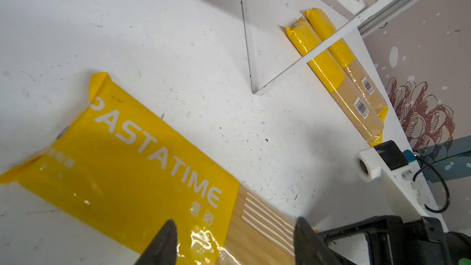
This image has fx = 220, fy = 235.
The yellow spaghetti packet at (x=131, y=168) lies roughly 10.5 centimeters from the fingertips.
